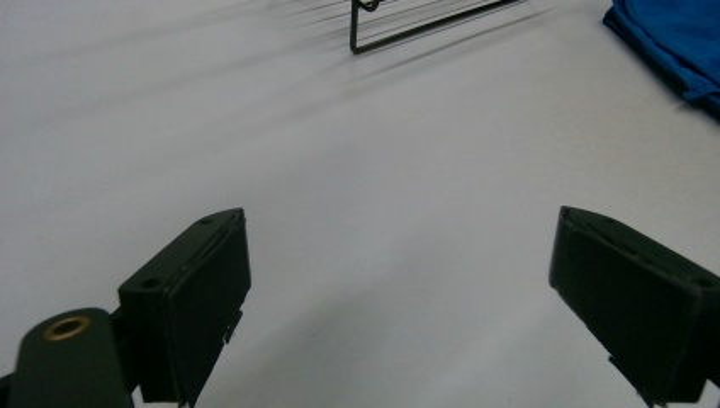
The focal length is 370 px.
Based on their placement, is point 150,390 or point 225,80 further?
point 225,80

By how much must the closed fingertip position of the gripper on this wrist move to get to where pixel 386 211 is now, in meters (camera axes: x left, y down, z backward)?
(-0.002, -0.003, -0.056)

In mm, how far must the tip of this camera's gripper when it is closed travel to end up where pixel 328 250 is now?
49

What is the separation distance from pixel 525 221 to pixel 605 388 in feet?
0.235

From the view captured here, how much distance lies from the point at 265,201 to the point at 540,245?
0.125 meters

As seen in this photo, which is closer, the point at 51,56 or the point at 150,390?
the point at 150,390

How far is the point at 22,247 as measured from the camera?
0.469 ft

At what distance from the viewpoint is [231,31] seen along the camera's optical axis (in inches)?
10.02

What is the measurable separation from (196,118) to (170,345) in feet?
0.530

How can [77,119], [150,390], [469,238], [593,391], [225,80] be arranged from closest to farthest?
[150,390]
[593,391]
[469,238]
[77,119]
[225,80]

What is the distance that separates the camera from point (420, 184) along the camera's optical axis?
18.1cm

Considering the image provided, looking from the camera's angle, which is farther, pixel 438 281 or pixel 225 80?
pixel 225 80

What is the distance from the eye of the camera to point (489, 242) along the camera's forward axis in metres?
0.163

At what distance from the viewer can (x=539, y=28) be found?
0.297 meters

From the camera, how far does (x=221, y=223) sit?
0.085 m

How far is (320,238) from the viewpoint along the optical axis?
0.514ft

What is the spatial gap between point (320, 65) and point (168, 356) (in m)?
0.210

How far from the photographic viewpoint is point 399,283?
0.483 feet

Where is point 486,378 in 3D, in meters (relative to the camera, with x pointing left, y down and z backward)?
(-0.044, 0.061, -0.127)

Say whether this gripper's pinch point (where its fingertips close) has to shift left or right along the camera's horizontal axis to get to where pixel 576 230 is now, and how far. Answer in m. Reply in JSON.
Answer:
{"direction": "right", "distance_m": 0.040}

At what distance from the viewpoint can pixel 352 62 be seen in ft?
0.797

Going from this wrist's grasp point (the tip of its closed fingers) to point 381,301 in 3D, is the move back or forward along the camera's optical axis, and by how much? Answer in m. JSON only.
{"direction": "forward", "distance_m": 0.029}

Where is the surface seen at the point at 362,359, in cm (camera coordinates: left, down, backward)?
(-0.1, 5.4, -12.8)

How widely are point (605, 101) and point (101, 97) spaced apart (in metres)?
0.307

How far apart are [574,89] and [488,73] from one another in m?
0.058

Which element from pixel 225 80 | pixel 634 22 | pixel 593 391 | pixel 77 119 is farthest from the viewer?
pixel 634 22

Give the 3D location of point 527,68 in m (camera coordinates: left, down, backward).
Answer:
(-0.118, -0.094, -0.256)
